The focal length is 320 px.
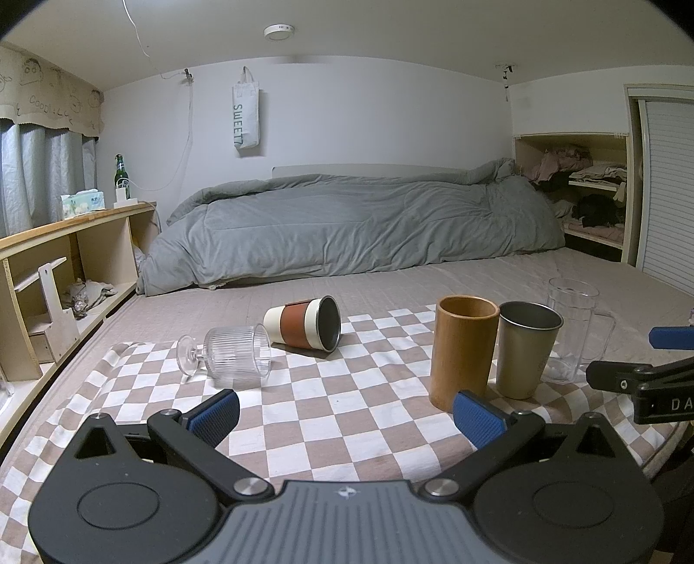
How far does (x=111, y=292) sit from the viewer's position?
0.879 m

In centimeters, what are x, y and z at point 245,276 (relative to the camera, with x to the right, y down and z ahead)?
(-33.9, -13.1, 105.1)

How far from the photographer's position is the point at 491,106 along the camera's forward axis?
57.12 inches

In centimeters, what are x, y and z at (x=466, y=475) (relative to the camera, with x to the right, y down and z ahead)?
(2.8, 3.7, 6.5)

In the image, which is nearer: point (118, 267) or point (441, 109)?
point (118, 267)

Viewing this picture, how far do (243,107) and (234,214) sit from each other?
1.658 ft

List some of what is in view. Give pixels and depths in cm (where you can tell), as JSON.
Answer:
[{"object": "brown sleeve", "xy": [294, 325], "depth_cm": 47.0}, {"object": "clear mug", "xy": [574, 329]}, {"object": "checkered cloth", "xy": [325, 412], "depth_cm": 36.2}, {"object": "grey metal cup", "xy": [525, 346], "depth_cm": 32.0}, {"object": "brown cylinder cup", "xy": [461, 351], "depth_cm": 31.6}, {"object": "ribbed clear stemmed glass", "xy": [230, 355]}]

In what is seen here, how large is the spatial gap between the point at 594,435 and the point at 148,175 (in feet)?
5.381

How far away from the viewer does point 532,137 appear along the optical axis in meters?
1.443

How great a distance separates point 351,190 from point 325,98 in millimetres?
488

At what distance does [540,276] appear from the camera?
1.044 m

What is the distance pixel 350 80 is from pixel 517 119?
102.9 cm

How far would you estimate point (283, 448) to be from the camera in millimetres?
307

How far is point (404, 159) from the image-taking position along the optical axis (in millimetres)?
1474

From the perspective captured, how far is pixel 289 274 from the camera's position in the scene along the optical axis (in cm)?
110.3

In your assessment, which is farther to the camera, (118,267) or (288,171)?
(288,171)

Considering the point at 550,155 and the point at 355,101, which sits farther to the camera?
the point at 550,155

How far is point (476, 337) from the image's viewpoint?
306 mm
